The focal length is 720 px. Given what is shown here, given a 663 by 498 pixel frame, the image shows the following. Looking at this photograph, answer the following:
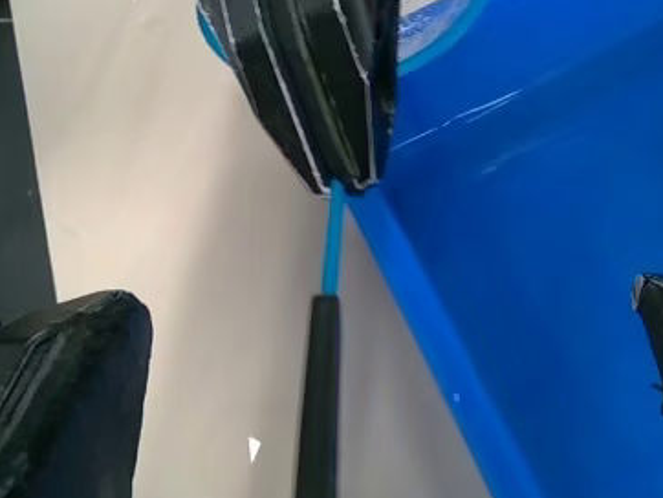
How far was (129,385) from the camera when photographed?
3.36 inches

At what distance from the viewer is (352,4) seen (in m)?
0.110

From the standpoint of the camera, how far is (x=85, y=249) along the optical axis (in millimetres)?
335

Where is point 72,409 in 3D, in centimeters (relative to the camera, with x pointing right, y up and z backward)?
(-2.4, -1.5, -6.8)

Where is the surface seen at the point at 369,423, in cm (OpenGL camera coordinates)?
(1.2, -5.7, -23.5)

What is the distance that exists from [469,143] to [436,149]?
13 millimetres

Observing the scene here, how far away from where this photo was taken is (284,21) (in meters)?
0.112

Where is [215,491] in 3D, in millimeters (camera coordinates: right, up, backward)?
(-40, -83, -246)

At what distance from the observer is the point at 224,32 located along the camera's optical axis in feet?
0.374

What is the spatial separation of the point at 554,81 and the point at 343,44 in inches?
7.10

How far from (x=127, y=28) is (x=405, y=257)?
0.292 meters

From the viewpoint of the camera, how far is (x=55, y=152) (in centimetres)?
38.3

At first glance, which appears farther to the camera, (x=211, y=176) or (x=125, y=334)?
(x=211, y=176)

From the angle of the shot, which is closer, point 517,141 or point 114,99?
point 517,141

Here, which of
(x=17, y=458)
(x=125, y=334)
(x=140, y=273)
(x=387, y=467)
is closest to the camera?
(x=17, y=458)

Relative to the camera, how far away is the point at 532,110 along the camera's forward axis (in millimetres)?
265

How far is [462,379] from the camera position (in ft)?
0.577

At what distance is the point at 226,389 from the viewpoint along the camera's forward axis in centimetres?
26.6

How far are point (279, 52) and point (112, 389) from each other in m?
0.059

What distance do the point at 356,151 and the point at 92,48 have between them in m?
0.353

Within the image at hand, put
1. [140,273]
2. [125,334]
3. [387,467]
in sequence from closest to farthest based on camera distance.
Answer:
1. [125,334]
2. [387,467]
3. [140,273]

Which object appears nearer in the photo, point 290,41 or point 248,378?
point 290,41

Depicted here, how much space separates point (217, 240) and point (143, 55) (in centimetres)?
15.2
